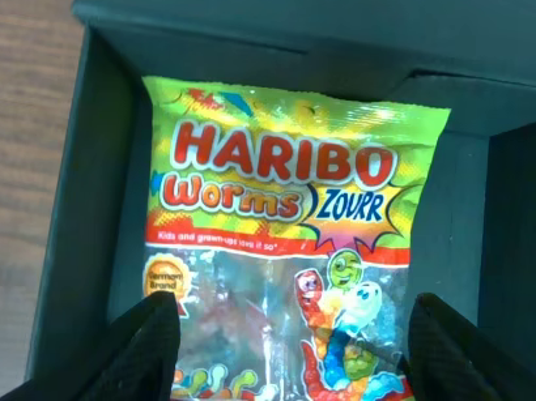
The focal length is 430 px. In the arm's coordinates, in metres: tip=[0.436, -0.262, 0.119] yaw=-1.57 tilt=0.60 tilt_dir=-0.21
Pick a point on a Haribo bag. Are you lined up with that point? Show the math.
Haribo bag: at (289, 170)
Where the gripper would land if lowered vertically: (257, 267)
Offset right in the image ≈ 0.014 m
Offset up in the image ≈ 0.045 m
Image right, in the arm's axes = (cos(yaw), sin(yaw)) = (cos(-1.57), sin(-1.57)) = (0.001, -1.000)
Image up, in the arm's axes = (-sin(yaw), cos(yaw)) = (1.000, 0.001)
Move = offset right * image right + offset up * image up = 0.014 * (0.001, -1.000) + 0.045 * (1.000, 0.001) = (0.045, -0.014) m
New position = tip + move = (0.436, -0.262) + (0.045, -0.014) = (0.481, -0.276) m
Length of the move = sqrt(0.045^2 + (-0.014)^2) = 0.047 m
Lined up (within 0.02 m)? 0.047 >= 0.02, so no
